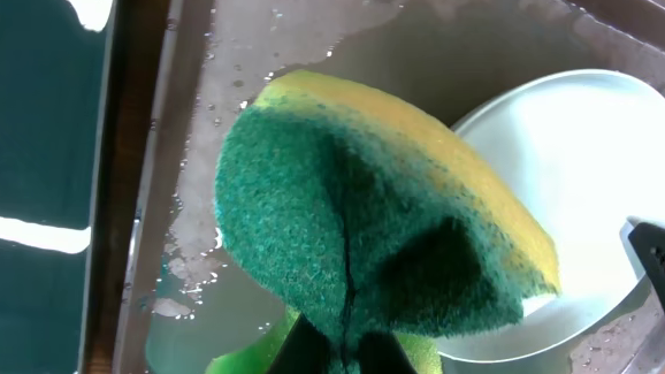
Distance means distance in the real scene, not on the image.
measured distance the spot at (5, 27) to the spot at (602, 88) ... 26.7 centimeters
measured depth of the spot at (41, 106) ... 15.5 centimeters
the sponge @ (356, 241) range from camera ... 7.2 centimeters
the plate @ (598, 173) range from camera ... 21.7 centimeters
nearer to lens (the spot at (651, 32) / the spot at (5, 27)) ... the spot at (5, 27)
the spot at (231, 99) camera depth ... 16.7 centimeters
